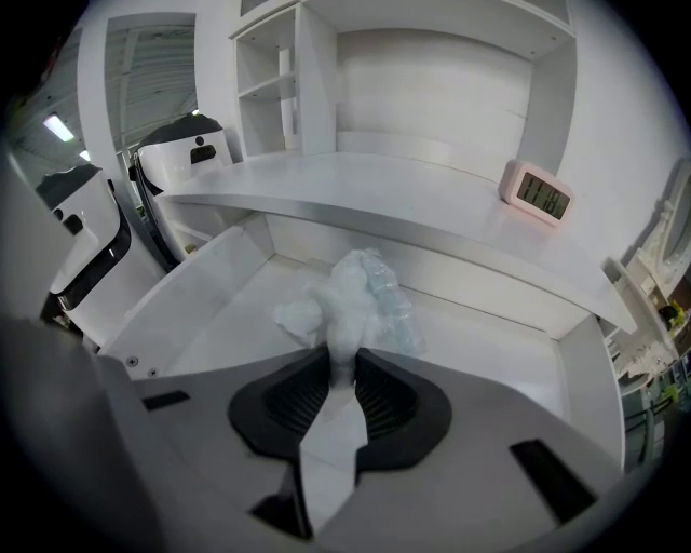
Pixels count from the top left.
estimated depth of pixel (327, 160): 32 centimeters.
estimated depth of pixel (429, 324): 17 centimeters.
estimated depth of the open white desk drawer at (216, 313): 18 centimeters.
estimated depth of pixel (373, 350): 10 centimeters.
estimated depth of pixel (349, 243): 20 centimeters.
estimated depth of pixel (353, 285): 11 centimeters.
